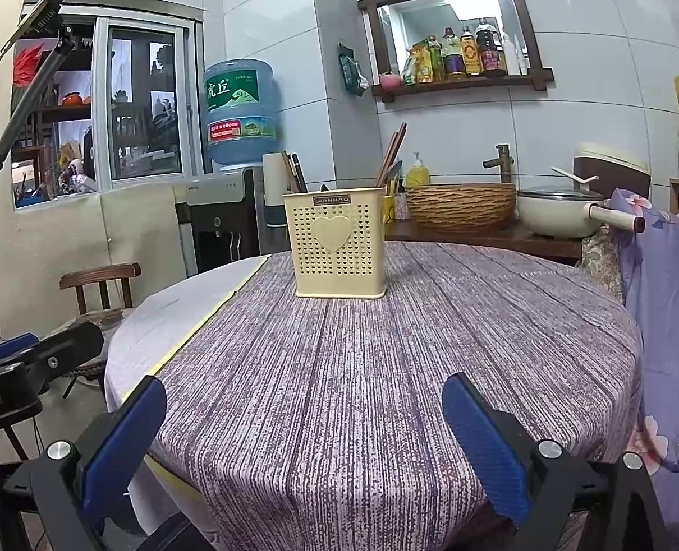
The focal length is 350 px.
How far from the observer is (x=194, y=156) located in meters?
1.241

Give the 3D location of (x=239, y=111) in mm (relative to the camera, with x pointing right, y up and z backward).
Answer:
(-323, 555, -1032)

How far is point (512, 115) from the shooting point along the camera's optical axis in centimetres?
112.7

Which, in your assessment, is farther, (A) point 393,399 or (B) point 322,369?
(B) point 322,369

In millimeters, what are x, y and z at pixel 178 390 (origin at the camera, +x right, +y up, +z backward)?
(-144, -105, -277)

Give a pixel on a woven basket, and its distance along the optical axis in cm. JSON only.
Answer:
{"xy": [460, 203], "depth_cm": 94.3}

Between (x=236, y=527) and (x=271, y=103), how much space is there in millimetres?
1237

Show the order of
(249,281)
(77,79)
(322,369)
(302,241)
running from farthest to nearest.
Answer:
(77,79) > (249,281) > (302,241) > (322,369)

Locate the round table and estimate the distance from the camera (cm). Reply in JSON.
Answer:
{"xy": [359, 366], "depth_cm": 31.2}

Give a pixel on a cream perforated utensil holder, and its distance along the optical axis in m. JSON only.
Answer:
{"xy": [337, 248], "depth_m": 0.485}

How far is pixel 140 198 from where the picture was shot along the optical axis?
1.032m

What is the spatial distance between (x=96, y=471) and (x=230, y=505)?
0.173m

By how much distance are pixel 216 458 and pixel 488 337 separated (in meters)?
0.287

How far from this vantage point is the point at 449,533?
15.5 centimetres

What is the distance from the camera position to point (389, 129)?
1411 millimetres

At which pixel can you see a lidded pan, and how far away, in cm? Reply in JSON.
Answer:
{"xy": [561, 209], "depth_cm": 75.4}

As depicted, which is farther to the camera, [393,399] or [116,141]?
[116,141]

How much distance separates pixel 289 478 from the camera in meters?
0.180

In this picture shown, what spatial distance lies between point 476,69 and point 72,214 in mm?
1496

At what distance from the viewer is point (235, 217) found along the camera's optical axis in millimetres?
1069

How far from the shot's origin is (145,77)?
3.368 ft
